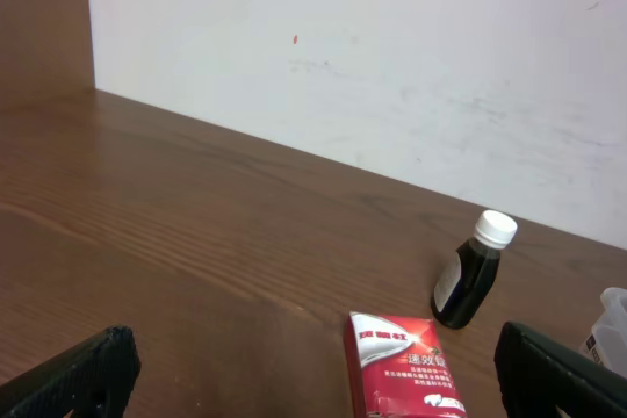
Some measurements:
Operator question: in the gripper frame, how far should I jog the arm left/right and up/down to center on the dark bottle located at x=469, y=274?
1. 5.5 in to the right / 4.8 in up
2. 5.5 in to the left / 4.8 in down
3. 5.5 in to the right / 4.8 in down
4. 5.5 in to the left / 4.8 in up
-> 3
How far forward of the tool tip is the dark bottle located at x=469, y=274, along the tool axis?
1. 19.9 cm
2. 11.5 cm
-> 1
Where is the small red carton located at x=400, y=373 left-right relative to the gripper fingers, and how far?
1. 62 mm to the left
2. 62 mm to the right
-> 2
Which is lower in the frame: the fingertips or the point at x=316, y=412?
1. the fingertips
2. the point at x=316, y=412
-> 2
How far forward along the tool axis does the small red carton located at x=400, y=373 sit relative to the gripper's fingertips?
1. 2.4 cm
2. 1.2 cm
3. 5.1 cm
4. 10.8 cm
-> 4
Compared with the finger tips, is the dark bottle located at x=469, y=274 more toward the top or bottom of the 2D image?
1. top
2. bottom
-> 1
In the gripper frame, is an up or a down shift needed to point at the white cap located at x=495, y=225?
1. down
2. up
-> 1
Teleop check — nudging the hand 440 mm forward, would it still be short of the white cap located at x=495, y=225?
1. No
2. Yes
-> 1
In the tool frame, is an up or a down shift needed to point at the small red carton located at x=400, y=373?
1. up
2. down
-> 2
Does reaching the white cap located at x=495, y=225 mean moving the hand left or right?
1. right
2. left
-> 1
